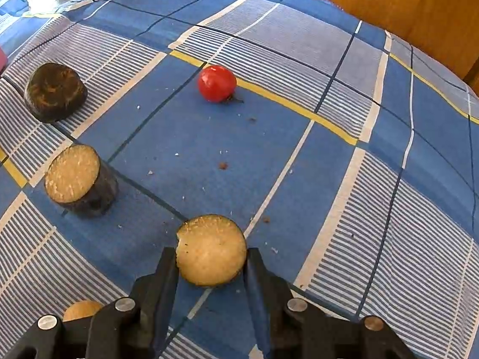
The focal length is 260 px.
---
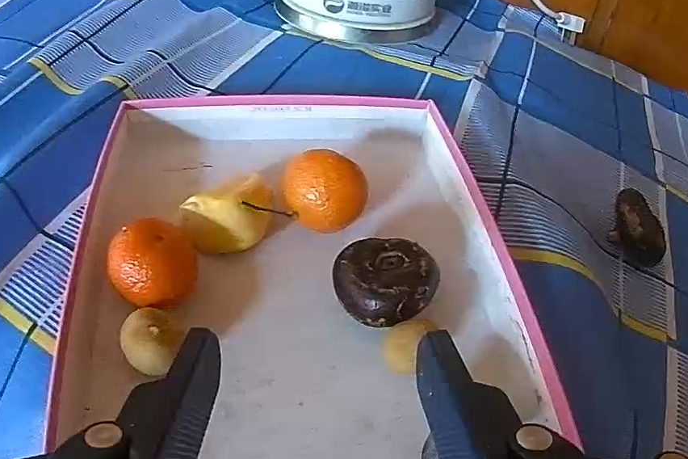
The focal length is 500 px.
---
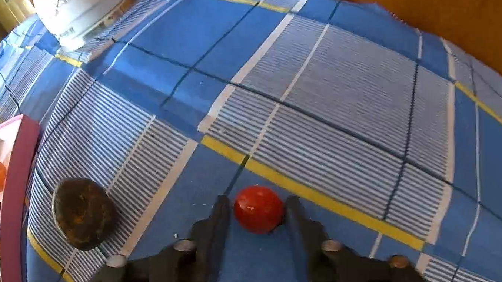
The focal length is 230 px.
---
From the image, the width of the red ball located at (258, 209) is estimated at twenty-seven millimetres.
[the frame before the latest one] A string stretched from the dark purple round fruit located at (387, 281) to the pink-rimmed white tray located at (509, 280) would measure fifty-six millimetres.
